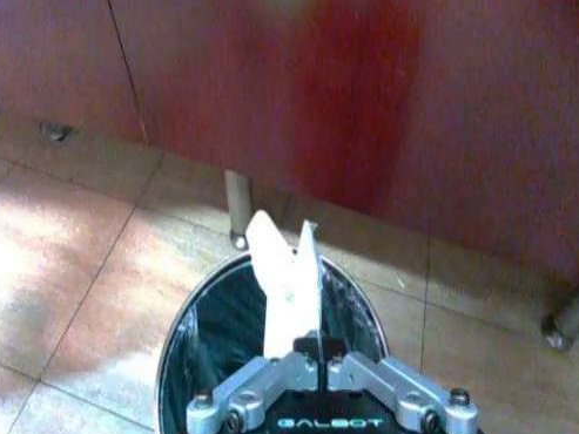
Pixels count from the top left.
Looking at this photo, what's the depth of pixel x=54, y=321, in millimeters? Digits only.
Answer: 704
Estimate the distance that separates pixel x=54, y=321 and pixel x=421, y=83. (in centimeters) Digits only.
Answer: 69
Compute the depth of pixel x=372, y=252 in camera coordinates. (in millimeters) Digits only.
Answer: 757
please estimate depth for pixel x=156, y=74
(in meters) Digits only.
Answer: 0.52
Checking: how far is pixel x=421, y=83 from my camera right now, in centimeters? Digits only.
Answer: 41
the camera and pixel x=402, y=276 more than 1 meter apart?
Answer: No
